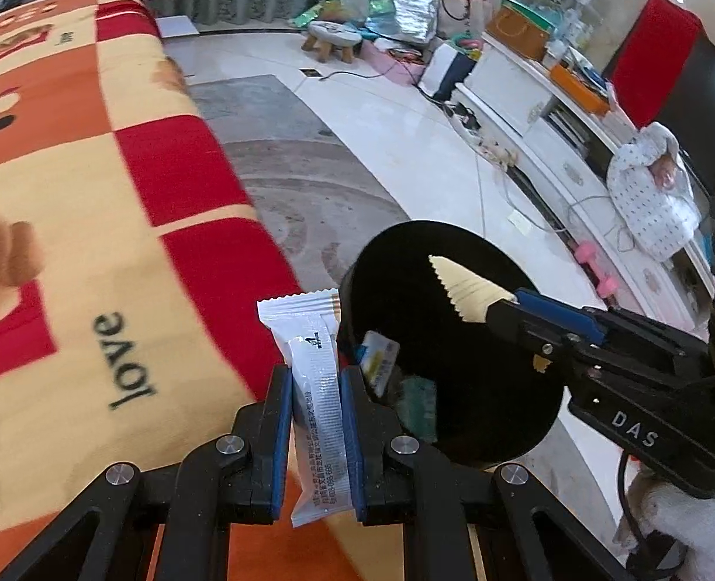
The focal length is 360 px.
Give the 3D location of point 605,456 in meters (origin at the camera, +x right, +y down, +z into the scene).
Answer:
(0.804, 0.512, 0.853)

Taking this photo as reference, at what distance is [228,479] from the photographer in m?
0.067

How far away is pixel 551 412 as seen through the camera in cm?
23.8

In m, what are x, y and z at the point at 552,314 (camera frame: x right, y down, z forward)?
(0.100, 0.012, 0.165)

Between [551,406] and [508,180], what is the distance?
4.521 feet

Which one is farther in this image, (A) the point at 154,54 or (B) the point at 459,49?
(B) the point at 459,49

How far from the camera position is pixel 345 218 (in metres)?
0.941

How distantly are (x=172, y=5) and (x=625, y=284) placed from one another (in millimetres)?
2444

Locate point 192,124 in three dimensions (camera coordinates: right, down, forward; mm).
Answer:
(-134, -140, 255)

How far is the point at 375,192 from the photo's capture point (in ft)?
3.419

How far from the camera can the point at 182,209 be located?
20.4cm

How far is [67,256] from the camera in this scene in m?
0.161

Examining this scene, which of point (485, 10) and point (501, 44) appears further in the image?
point (485, 10)

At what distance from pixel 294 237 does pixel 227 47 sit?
4.043 feet

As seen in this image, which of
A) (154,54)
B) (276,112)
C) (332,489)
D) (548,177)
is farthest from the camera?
(548,177)

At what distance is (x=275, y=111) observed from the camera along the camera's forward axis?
112.0 centimetres

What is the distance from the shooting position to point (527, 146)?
53.57 inches

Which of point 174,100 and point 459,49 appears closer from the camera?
point 174,100

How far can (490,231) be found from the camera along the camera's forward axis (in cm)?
114.8

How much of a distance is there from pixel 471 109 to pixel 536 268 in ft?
2.751

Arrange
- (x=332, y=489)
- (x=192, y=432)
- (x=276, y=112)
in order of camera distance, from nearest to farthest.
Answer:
(x=332, y=489), (x=192, y=432), (x=276, y=112)

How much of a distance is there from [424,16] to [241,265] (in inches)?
75.74

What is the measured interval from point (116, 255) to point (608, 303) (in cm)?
156.8
